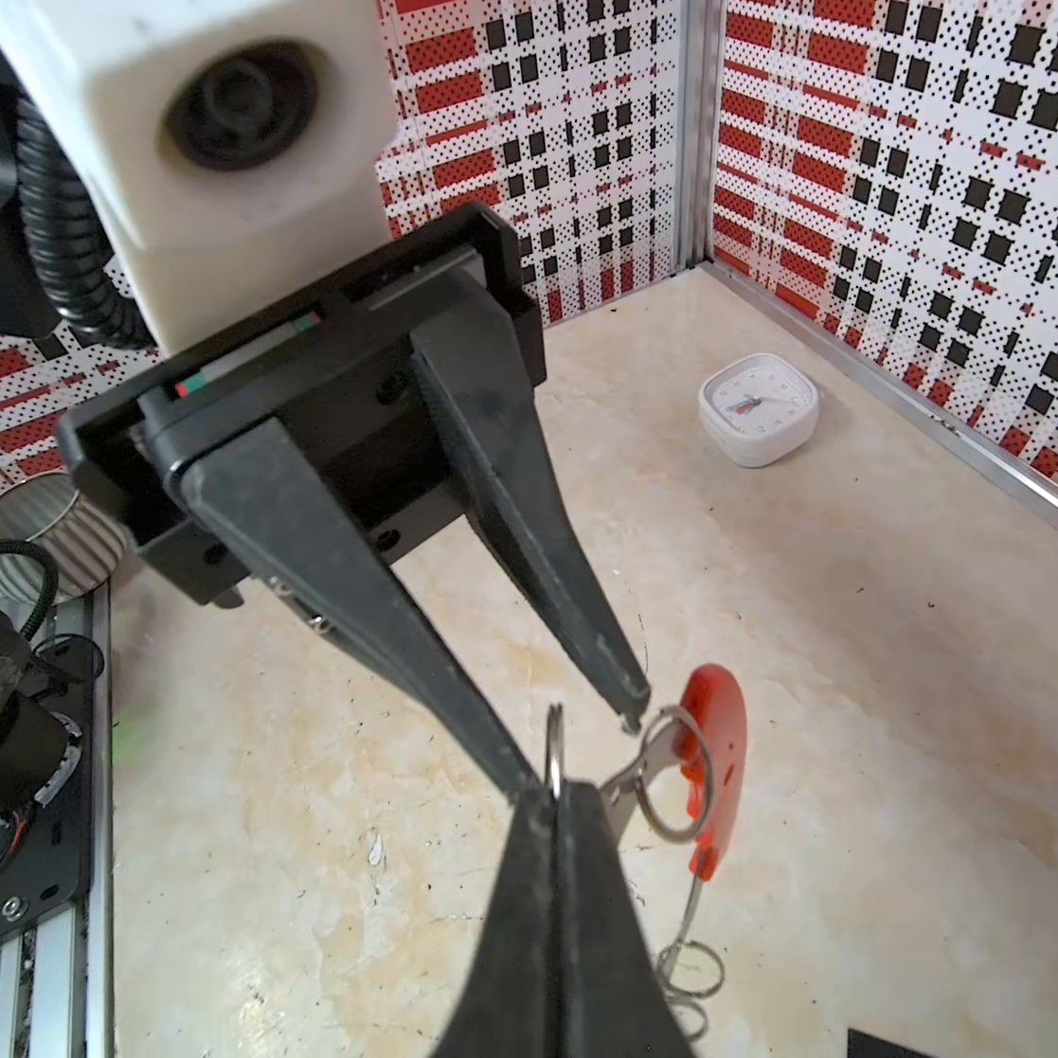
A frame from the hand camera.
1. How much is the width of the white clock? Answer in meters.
0.099 m.
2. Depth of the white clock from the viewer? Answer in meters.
0.575 m.
